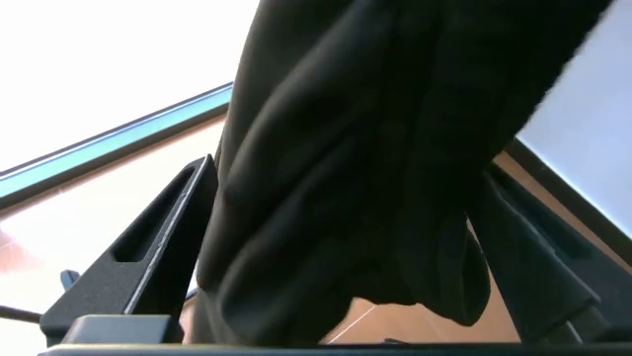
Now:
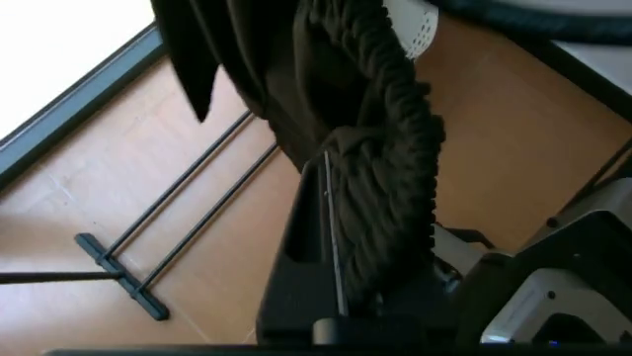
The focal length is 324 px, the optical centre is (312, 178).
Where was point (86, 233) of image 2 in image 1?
[74, 272]
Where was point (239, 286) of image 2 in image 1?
out of view
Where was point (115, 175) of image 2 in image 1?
[126, 218]
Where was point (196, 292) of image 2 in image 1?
out of view
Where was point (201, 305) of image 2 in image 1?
out of view
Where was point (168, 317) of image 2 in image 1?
out of view
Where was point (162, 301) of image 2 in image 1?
out of view
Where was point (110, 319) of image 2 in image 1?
out of view
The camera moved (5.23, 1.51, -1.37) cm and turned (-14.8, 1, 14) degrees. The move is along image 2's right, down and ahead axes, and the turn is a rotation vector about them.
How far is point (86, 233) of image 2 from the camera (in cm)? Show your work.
In image 1: (74, 272)
Lens distortion: small
Without the rotation = (74, 272) rotated by (14.8, -1, -14) degrees = (99, 239)
Parallax in x = 99 − 86 = 13 px
Pixels from centre = 99 − 312 = -213 px
Depth = (focal length × move right − pixels from centre × move ahead) / parallax = (324 × 5.23 − (-213) × (-1.37)) / 13 = (1694.52 − 291.81) / 13 = 1402.71 / 13 = 107.9 cm
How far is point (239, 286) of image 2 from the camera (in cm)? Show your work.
In image 1: out of view, so can't triangulate
Depth ≈ 104.7 cm
